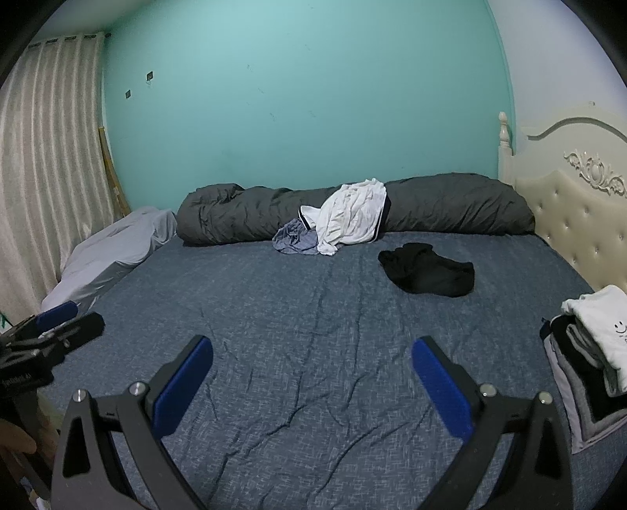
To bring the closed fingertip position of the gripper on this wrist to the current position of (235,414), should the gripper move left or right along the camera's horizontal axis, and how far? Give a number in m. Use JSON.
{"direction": "left", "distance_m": 0.156}

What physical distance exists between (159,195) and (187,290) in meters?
1.151

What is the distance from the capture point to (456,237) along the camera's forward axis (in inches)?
33.97

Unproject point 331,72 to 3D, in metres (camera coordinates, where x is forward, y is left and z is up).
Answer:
(0.955, -0.103, 1.019)

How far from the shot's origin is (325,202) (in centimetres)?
104.0

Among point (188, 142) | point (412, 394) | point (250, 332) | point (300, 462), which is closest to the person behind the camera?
point (300, 462)

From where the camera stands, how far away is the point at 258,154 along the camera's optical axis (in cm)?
125.8

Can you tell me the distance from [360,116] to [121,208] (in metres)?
1.953

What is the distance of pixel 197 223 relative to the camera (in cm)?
106.7

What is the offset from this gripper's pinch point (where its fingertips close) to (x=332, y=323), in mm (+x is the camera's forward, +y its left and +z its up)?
(475, -50, -107)

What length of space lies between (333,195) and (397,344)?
730 mm

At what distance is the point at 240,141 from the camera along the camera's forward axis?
4.040ft

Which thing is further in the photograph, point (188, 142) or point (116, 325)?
point (188, 142)

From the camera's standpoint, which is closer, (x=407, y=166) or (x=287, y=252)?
(x=287, y=252)

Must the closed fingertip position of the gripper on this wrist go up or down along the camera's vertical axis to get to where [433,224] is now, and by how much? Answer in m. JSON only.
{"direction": "up", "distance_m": 0.215}

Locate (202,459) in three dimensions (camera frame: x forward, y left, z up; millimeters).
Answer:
(314, 208, -363)

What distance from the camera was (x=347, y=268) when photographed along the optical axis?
0.807 meters

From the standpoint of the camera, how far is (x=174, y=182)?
4.654 feet

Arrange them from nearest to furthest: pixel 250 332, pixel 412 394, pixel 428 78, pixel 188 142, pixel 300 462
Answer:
pixel 300 462 < pixel 412 394 < pixel 250 332 < pixel 428 78 < pixel 188 142

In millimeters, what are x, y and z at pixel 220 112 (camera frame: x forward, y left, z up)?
(1148, 549, 924)

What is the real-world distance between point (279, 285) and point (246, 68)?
1234 mm

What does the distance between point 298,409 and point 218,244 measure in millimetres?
888

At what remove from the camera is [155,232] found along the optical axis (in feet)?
3.992

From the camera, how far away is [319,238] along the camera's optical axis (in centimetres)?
94.6

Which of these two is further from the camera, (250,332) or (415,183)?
(415,183)

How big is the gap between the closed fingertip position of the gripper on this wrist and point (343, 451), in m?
0.355

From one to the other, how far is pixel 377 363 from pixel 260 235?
2.480 ft
